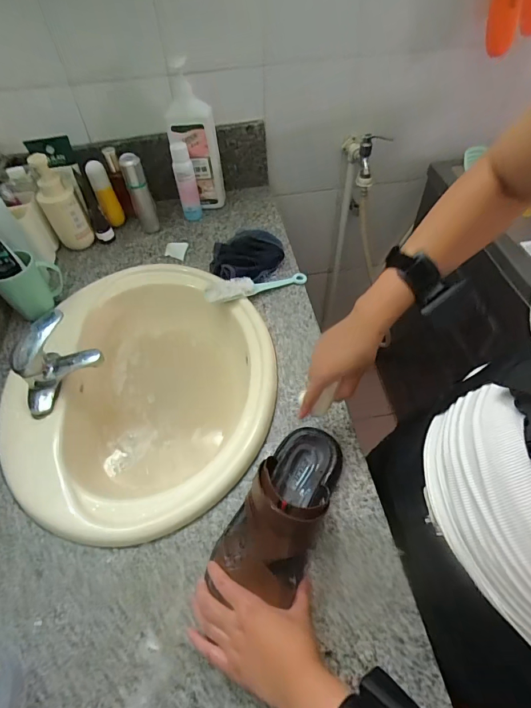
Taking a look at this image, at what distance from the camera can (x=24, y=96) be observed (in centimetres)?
77.7

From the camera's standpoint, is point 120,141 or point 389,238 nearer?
point 120,141

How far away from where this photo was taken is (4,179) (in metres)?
0.780

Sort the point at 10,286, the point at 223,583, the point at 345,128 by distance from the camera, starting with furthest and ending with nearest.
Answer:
the point at 345,128
the point at 10,286
the point at 223,583

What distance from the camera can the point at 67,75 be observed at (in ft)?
2.452

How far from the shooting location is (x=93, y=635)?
45.3cm

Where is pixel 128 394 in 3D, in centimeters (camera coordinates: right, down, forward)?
(-25.7, 7.7, 72.6)

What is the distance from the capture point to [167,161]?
2.959 ft

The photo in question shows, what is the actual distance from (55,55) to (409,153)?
2.682 ft

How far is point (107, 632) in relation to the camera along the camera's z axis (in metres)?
0.455

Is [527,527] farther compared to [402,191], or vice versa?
[402,191]

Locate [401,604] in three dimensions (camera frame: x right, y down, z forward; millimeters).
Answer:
(160, 294, 454)

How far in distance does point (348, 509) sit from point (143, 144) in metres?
0.842

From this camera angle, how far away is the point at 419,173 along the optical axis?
3.465 ft

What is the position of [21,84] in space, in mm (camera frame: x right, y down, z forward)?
(-475, -527, 755)

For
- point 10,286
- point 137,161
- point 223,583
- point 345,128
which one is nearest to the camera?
point 223,583

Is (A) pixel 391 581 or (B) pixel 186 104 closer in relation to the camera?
(A) pixel 391 581

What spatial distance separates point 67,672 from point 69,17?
988mm

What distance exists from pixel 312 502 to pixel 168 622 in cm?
21.8

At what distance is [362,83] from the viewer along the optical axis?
35.11 inches

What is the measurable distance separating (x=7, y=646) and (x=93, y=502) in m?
0.171

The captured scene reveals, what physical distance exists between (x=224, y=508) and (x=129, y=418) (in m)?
0.268

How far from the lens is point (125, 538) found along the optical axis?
50.5 centimetres
